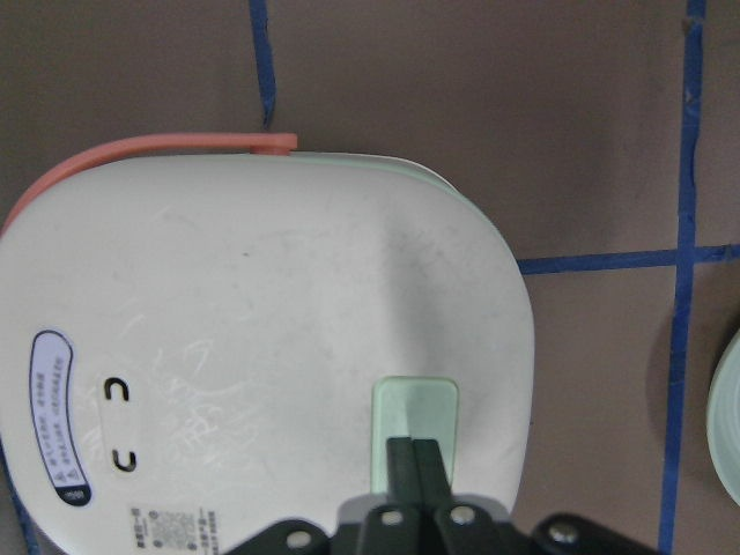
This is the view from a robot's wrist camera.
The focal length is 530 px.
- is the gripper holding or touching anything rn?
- It's holding nothing, but its closed tips look to be on the pale green button.
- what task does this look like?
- Pressing a button on a white appliance
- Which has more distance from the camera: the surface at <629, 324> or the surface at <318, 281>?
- The surface at <629, 324>, by depth.
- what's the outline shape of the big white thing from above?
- Roughly a rounded square
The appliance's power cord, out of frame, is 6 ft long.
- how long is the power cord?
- 6 ft
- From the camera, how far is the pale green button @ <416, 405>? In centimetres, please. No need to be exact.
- The camera is 16 cm from the pale green button @ <416, 405>.
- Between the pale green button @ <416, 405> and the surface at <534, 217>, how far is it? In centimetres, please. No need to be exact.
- Roughly 20 cm in a straight line.
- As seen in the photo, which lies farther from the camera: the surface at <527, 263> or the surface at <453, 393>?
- The more distant is the surface at <527, 263>.
